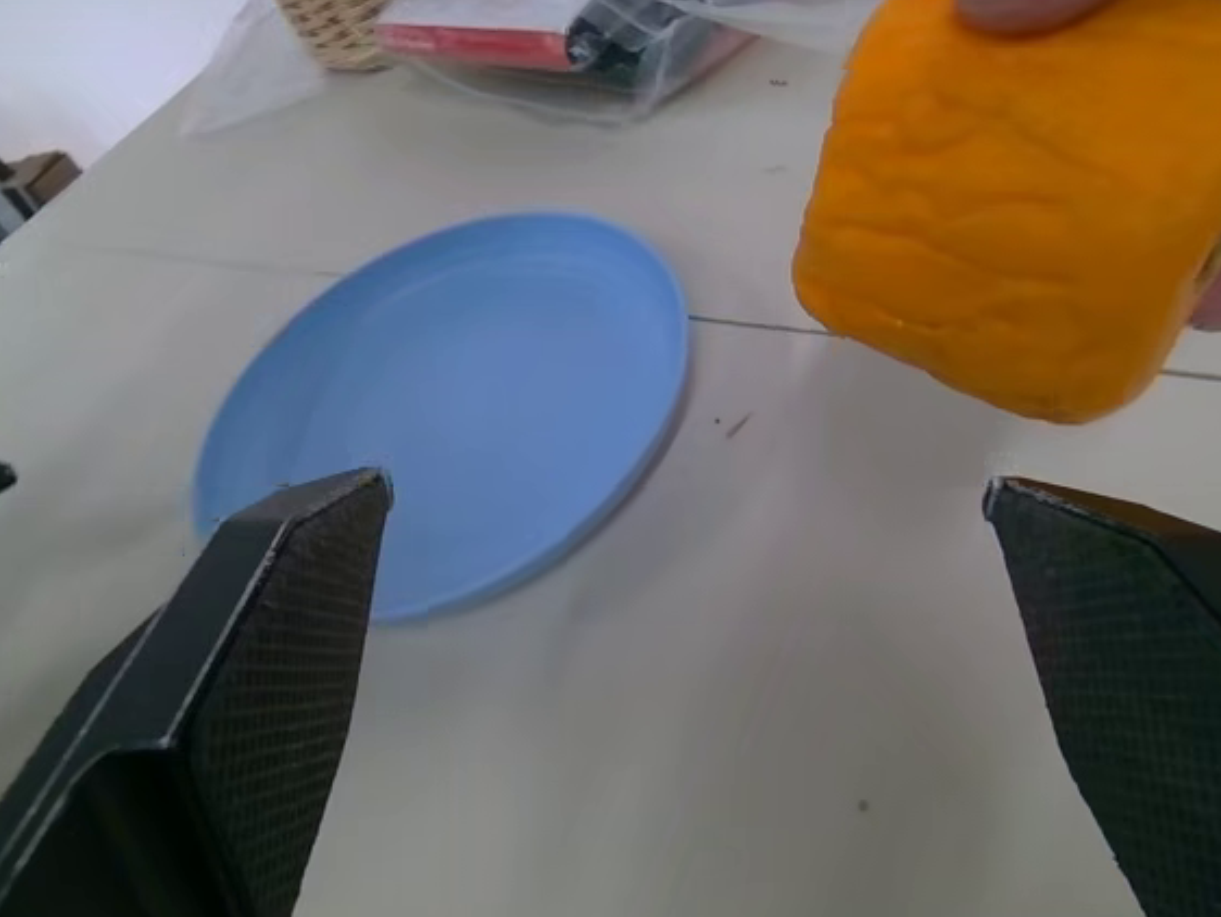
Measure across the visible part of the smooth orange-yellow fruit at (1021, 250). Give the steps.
True span ≈ 5.4 cm
Endpoints: (982, 401), (1082, 20)
Span in pixels = √((1082 − 982)² + (401 − 20)²) = 394 px
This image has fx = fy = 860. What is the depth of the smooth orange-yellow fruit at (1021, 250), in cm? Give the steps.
Depth = focal length × true span / span in pixels = 860 × 5.4 / 394 = 11.8 cm
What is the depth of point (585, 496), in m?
0.272
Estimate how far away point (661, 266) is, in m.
0.313
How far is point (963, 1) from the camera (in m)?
0.121
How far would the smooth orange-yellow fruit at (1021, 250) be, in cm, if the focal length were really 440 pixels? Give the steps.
Depth = focal length × true span / span in pixels = 440 × 5.4 / 394 = 6.0 cm
